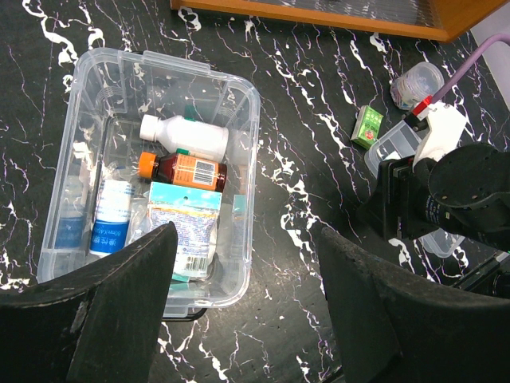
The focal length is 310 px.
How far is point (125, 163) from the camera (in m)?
0.375
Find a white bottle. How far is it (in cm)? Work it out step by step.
Position in the image: (204, 140)
Edge pixels: (141, 127), (226, 144)
Apparent size = √((226 − 141)² + (144 − 127)²) = 87 px
True size ≈ 9.9 cm
Distance = focal length × true size / apparent size = 310 × 9.9 / 87 = 35.3 cm
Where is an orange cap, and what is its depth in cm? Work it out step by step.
Position in the image: (147, 159)
Edge pixels: (143, 177), (148, 153)
Apparent size = √((148 − 143)² + (177 − 153)²) = 25 px
True size ≈ 2.8 cm
Distance = focal length × true size / apparent size = 310 × 2.8 / 25 = 34.7 cm
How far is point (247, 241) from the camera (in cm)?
28.7
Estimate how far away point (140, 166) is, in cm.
35.0
